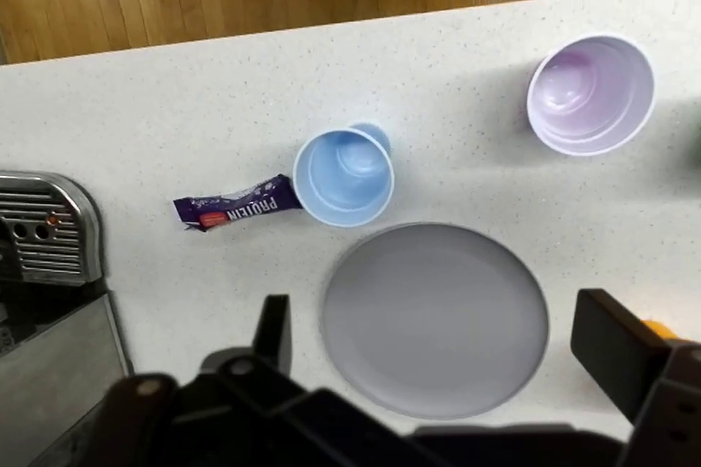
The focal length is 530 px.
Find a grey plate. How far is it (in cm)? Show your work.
Location: (438, 320)
Edges: (319, 321), (548, 321)
Apparent size = 548 - 319 = 229 px
Actual size ≈ 26.6 cm
Depth = focal length × actual size / apparent size = 530 × 26.6 / 229 = 61.6 cm
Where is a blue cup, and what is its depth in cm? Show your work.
Location: (344, 177)
Edges: (293, 178), (393, 178)
Apparent size = 393 - 293 = 100 px
Actual size ≈ 9.4 cm
Depth = focal length × actual size / apparent size = 530 × 9.4 / 100 = 49.8 cm
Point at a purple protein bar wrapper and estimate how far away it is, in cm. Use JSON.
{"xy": [238, 204], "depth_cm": 59.8}
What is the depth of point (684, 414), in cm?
9.2
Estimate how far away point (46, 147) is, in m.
0.643
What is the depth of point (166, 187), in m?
0.636
